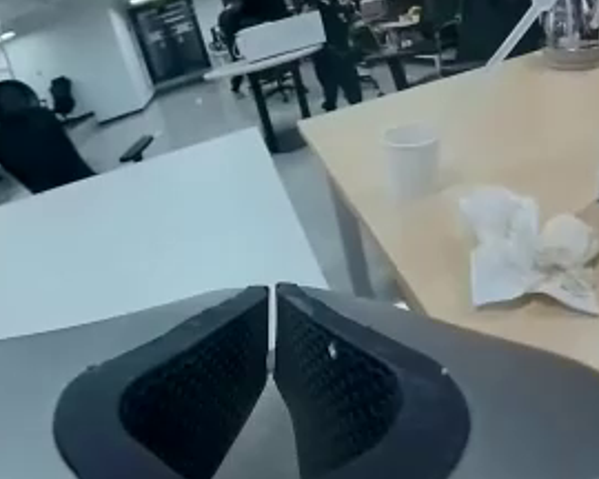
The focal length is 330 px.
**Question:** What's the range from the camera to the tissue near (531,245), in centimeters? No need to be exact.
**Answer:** It's about 25 centimeters away.

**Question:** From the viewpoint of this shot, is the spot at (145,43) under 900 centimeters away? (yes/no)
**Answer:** Yes.

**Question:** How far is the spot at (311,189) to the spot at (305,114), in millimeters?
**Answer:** Estimated: 916 millimeters.

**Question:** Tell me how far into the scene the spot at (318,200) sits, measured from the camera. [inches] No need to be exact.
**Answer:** Maybe 77 inches.

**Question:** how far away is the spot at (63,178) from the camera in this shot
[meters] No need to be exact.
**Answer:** Its depth is about 1.15 meters.

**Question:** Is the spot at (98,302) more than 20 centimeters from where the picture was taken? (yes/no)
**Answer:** Yes.

